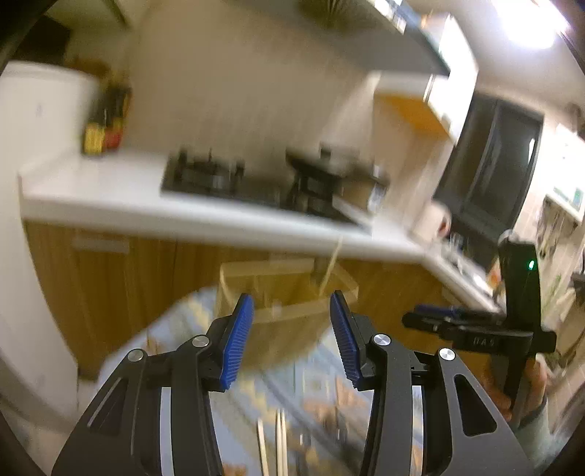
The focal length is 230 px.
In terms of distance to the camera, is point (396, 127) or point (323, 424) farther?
point (396, 127)

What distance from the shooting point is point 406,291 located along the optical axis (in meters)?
1.046

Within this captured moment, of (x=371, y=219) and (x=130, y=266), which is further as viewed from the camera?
(x=371, y=219)

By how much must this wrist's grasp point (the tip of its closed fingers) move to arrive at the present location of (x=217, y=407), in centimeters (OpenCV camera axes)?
(-9.5, 17.0, 8.5)

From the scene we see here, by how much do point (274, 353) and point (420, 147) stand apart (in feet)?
5.330

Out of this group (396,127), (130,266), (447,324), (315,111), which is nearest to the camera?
(447,324)

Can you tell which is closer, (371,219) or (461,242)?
(371,219)

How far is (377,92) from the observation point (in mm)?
1015

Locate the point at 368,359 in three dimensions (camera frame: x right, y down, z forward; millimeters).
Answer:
(26, 41, 69)

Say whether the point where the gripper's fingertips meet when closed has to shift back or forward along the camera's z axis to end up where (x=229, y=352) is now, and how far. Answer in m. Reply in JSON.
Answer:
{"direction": "back", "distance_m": 0.060}

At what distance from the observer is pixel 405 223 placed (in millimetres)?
1447

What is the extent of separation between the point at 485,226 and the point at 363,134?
1.103 meters

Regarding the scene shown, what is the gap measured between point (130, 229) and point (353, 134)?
1172 mm

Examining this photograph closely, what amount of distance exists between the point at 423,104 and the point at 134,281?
1369 millimetres

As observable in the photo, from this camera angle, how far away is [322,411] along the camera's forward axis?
0.261 meters

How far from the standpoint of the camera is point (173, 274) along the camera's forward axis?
1.477 feet

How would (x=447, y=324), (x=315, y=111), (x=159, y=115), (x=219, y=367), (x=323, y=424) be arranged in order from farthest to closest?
(x=315, y=111) > (x=159, y=115) > (x=323, y=424) > (x=447, y=324) > (x=219, y=367)

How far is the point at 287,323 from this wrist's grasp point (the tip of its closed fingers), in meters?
0.120

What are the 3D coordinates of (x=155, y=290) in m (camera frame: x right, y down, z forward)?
(-0.323, 0.109, 0.447)

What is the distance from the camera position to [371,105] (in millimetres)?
1071

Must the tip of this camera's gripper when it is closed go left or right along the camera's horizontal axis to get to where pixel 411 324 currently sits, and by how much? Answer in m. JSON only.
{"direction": "right", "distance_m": 0.122}

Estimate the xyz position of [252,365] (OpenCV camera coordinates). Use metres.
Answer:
(-0.055, 0.167, 0.273)

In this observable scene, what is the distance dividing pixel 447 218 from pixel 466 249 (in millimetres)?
498

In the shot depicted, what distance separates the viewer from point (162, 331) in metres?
0.275

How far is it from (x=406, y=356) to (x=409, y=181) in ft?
5.324

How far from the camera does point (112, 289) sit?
1.266 feet

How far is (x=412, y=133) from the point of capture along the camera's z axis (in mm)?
1317
